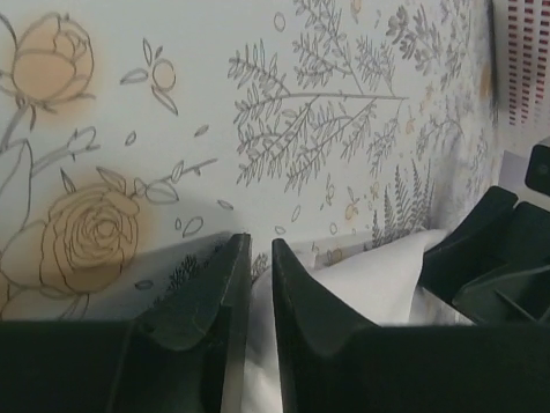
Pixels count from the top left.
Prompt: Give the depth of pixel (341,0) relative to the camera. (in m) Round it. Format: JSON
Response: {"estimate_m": 0.18}

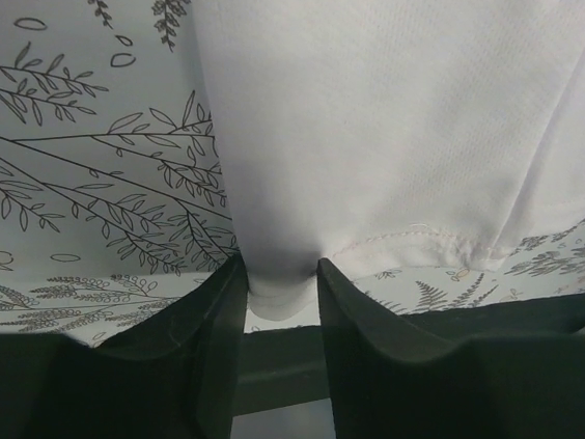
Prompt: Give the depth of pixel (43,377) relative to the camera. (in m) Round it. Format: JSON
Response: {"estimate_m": 0.03}

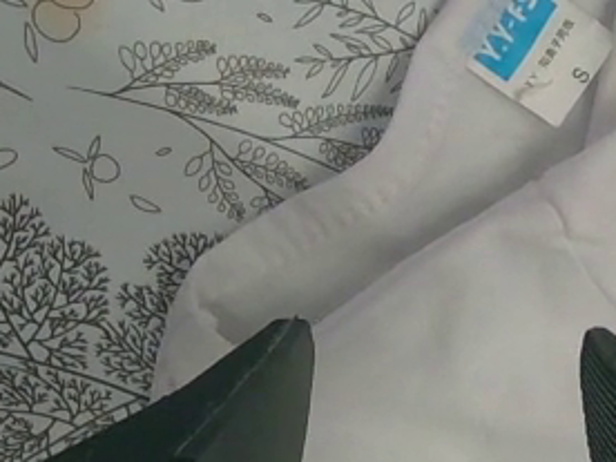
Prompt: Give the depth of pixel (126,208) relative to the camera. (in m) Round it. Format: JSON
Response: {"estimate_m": 0.19}

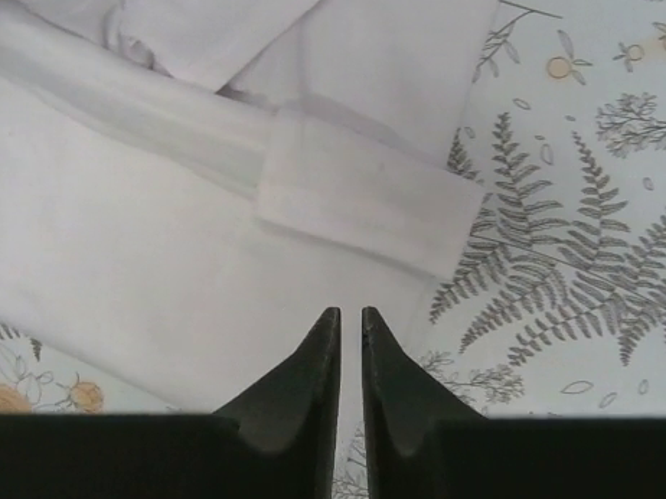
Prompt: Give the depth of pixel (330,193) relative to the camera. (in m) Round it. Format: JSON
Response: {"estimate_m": 0.24}

